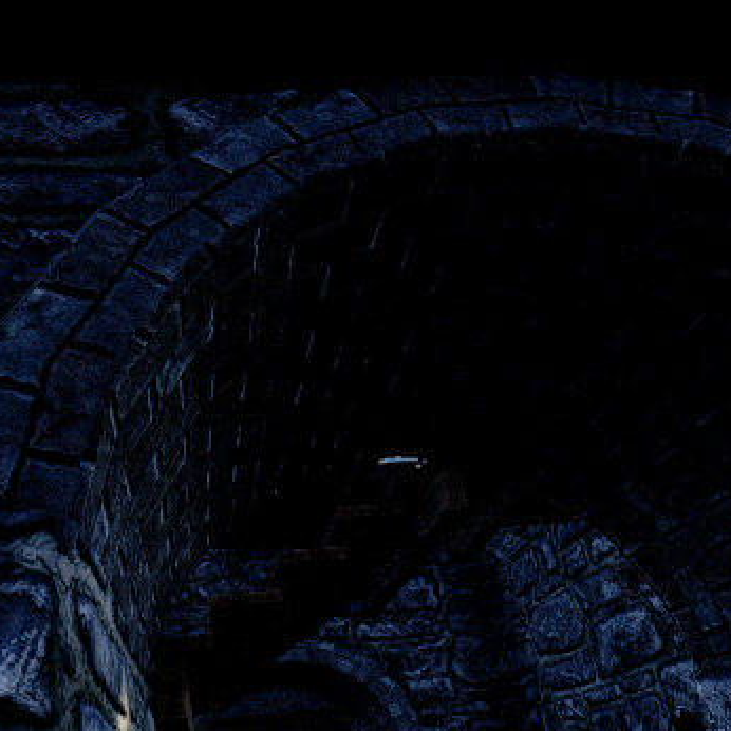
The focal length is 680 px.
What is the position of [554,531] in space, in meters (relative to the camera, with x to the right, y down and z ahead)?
(2.17, 1.97, 8.02)

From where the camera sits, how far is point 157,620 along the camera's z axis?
109 inches

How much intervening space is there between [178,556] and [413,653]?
23.6 feet

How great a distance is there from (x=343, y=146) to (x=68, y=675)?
1.56m

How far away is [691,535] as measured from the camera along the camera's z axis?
3.45m

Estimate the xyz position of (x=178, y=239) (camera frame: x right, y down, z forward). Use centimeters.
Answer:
(-48, -31, 172)

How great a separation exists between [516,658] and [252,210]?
8.56m

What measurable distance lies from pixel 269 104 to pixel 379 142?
1.34 feet

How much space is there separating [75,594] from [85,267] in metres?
0.78

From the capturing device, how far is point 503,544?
9.24m

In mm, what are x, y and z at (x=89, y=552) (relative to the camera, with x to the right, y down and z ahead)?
(-612, 413, 1392)

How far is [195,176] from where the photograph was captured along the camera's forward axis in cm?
186

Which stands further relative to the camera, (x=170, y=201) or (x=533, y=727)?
(x=533, y=727)

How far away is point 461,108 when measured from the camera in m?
2.24

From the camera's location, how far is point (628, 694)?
21.8 feet

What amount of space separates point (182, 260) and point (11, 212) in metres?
0.52

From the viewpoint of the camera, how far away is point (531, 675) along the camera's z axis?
27.8 feet

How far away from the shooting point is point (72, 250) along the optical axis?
64.2 inches

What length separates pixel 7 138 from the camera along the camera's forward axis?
6.34 ft
